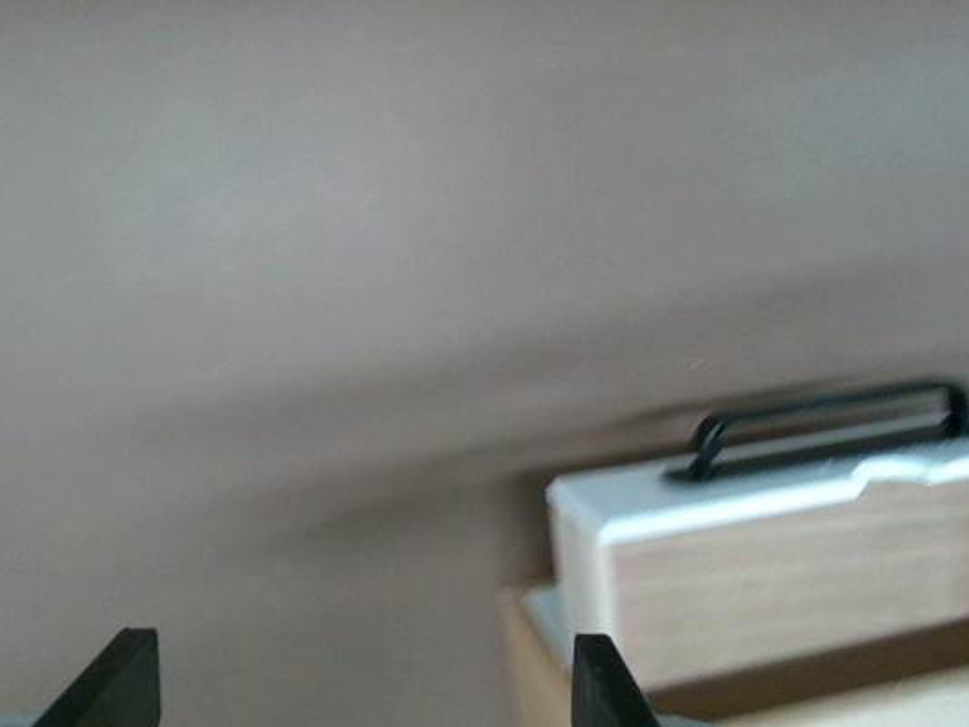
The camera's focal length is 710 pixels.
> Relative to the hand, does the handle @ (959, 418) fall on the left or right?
Looks like right.
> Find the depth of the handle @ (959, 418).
Its depth is about 41.0 centimeters.
